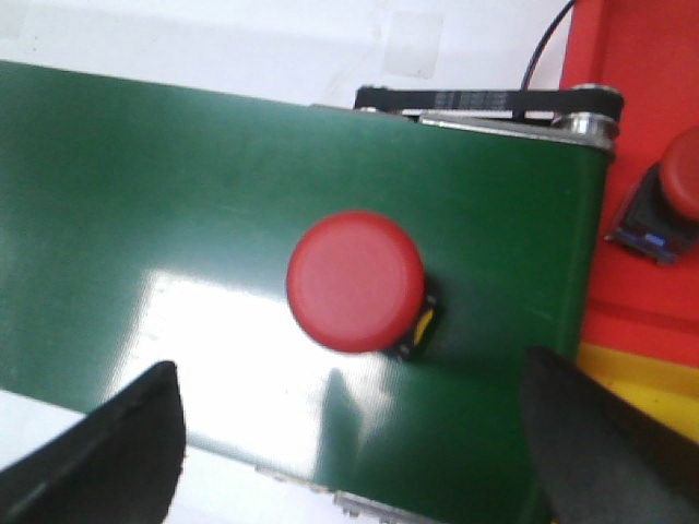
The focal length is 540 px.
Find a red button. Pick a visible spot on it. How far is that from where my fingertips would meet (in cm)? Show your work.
Where the fingertips would meet: pixel (359, 397), depth ≈ 11.7 cm
Red button: pixel (355, 277), depth ≈ 13.2 cm
Forward = object depth - fingertip depth = 13.2 - 11.7 = 1.5 cm
Right of the fingertips ≈ -0.1 cm
Down from the fingertips ≈ -2.5 cm
Straight-line distance = sqrt(forward^2 + right^2 + down^2) = sqrt(1.5^2 + (-0.1)^2 + (-2.5)^2) = 2.9 cm
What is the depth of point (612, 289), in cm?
26.5
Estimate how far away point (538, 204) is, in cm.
21.4
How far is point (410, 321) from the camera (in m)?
0.131
